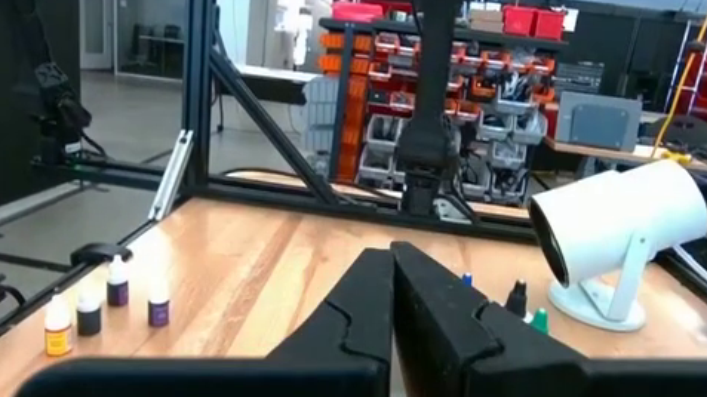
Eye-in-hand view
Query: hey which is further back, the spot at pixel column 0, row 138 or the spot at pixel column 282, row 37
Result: Ranking the spot at pixel column 0, row 138 and the spot at pixel column 282, row 37 by depth, the farther comes out as the spot at pixel column 282, row 37.
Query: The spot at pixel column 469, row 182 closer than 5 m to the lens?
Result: yep
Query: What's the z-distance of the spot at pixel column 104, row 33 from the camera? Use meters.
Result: Looking through the camera, the spot at pixel column 104, row 33 is about 4.42 m away.
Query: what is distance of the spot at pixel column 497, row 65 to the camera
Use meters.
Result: In camera coordinates, the spot at pixel column 497, row 65 has a depth of 2.14 m.
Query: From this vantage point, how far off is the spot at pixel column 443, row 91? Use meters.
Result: Seen from the camera, the spot at pixel column 443, row 91 lies at a depth of 0.66 m.
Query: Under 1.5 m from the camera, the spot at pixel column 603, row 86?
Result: nope
